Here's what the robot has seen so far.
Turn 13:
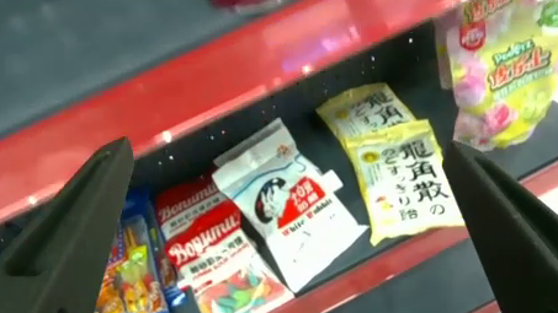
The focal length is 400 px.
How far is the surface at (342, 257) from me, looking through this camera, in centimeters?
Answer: 56.3 cm
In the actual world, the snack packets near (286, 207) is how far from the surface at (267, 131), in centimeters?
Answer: 16.2 cm
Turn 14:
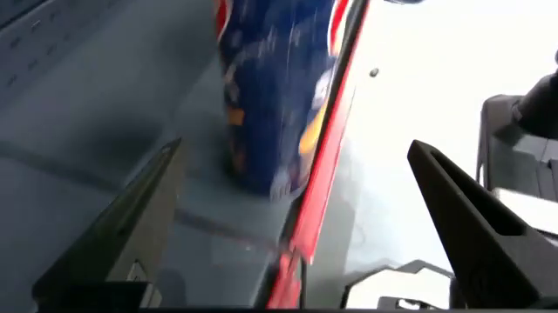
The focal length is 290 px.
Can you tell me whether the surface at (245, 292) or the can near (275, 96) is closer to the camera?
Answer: the can near (275, 96)
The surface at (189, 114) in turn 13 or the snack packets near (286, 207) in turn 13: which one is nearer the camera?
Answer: the surface at (189, 114) in turn 13
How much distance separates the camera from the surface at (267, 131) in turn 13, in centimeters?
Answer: 69.7 cm
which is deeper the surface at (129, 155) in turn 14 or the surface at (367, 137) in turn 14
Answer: the surface at (367, 137) in turn 14
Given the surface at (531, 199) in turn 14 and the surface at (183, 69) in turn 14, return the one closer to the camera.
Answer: the surface at (183, 69) in turn 14
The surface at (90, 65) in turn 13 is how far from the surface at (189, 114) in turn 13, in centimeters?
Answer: 6.5 cm
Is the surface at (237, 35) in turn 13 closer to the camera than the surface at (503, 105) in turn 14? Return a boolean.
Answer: true
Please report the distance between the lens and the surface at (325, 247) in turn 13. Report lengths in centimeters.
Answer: 56.6 cm
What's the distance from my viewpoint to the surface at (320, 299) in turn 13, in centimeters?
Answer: 55.3 cm
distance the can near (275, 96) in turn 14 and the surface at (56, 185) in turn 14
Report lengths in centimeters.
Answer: 20.6 cm
